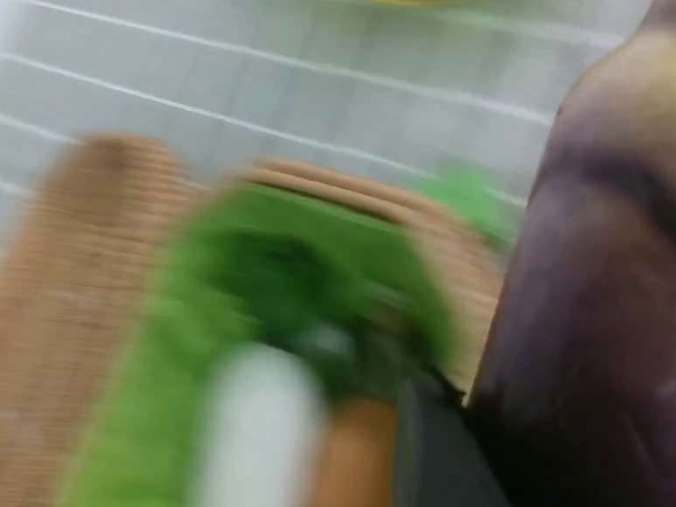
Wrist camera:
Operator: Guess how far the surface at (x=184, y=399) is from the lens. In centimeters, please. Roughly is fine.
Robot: Maybe 36cm.
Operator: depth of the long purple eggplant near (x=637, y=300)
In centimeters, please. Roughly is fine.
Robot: Maybe 9cm.
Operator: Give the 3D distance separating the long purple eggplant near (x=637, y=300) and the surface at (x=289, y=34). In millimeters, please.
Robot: ~458mm
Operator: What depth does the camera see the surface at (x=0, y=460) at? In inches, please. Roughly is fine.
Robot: It's roughly 17in from the lens.
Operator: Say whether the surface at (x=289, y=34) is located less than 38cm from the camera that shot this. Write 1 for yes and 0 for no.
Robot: 0
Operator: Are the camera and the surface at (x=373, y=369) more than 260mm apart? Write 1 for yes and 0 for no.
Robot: 1
